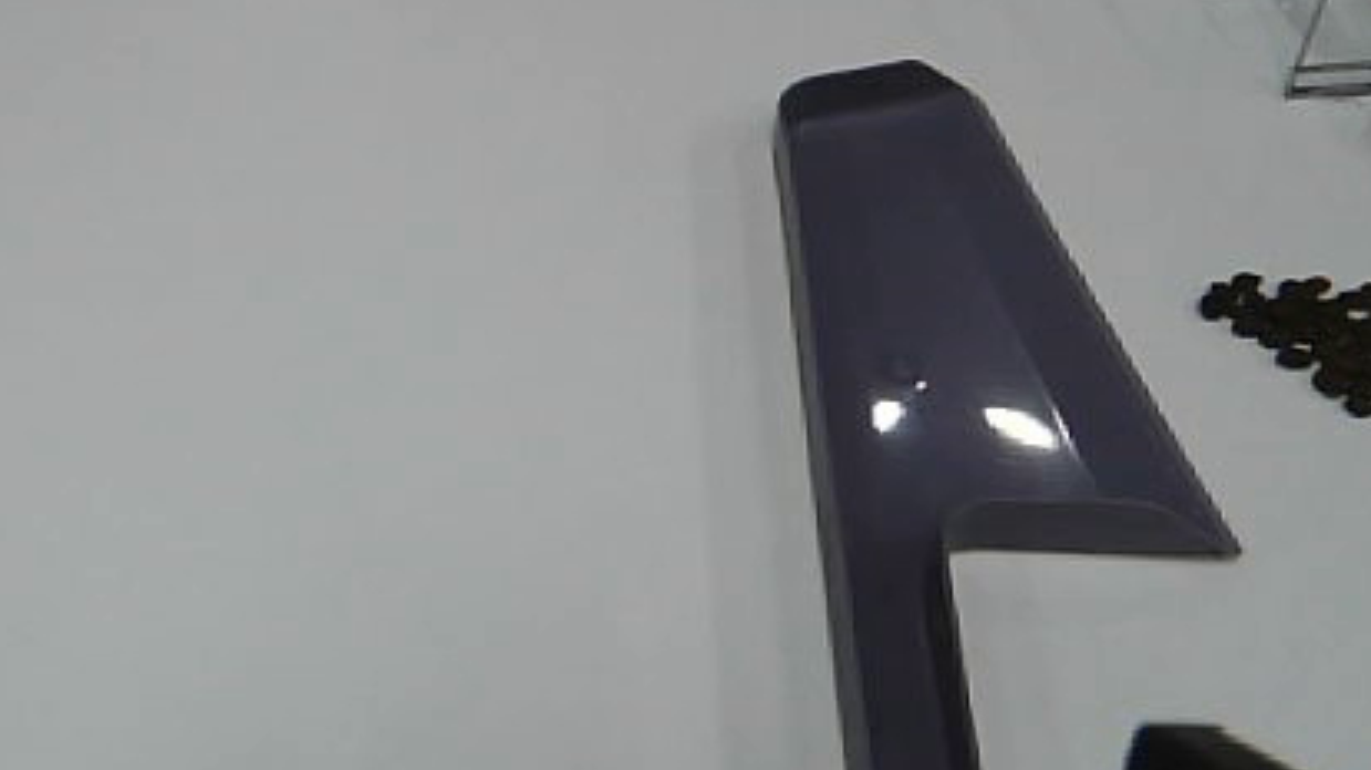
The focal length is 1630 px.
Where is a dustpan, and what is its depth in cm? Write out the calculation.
Position in the image: (957, 353)
Edge pixels: (820, 556), (1215, 509)
Size in the image = sqrt((1215 - 820)^2 + (556 - 509)^2) = 398 px
True size: about 11.4 cm
Depth = focal length * true size / size in the image = 1630 * 11.4 / 398 = 46.7 cm
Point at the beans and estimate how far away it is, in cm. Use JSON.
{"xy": [1342, 340], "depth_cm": 50.9}
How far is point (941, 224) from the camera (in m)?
0.53
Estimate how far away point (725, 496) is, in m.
0.47
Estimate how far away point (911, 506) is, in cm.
46.0
